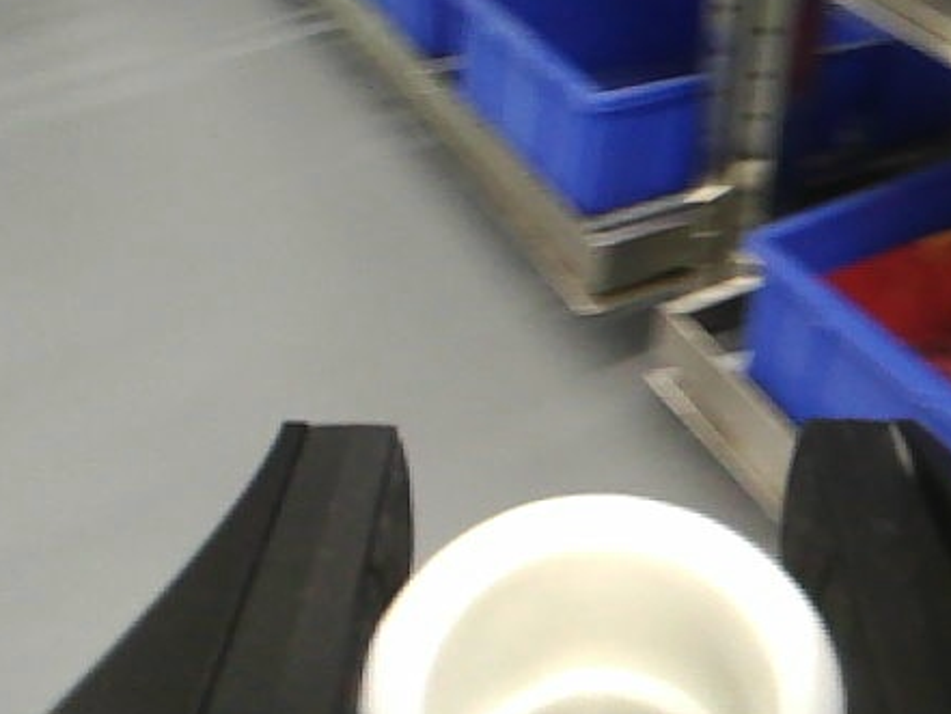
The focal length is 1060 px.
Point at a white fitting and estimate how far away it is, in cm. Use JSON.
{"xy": [576, 624], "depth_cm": 10.9}
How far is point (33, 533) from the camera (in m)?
1.293
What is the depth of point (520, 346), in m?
1.526
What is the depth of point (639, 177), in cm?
124.1
